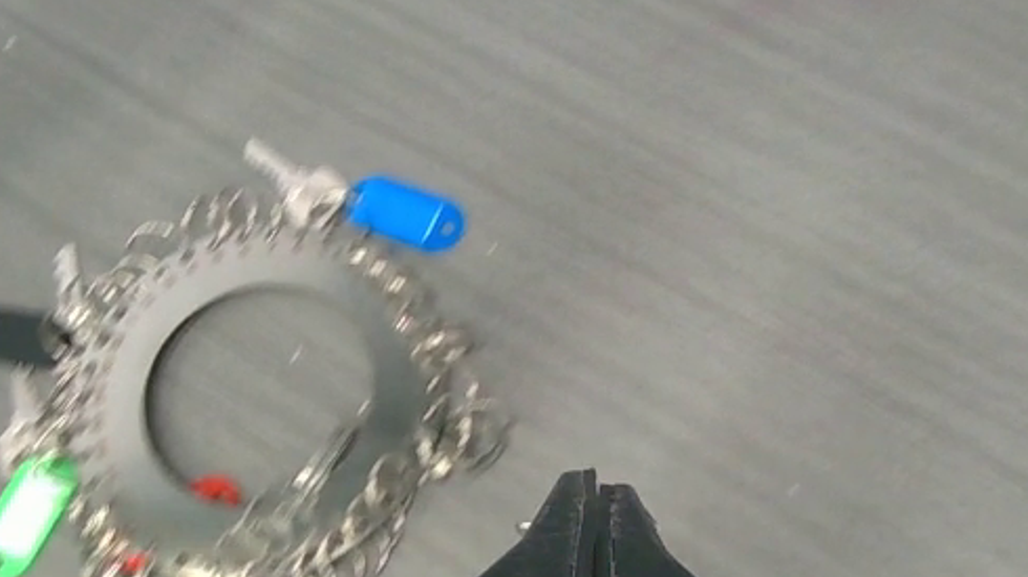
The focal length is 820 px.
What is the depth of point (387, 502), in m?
0.29
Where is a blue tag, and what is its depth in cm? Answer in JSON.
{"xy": [399, 212], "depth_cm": 32.0}
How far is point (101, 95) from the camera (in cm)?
34.4
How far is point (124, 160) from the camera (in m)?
0.34
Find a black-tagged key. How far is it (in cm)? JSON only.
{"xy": [3, 334], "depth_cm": 31.6}
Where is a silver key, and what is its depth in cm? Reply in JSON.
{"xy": [315, 194], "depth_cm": 32.8}
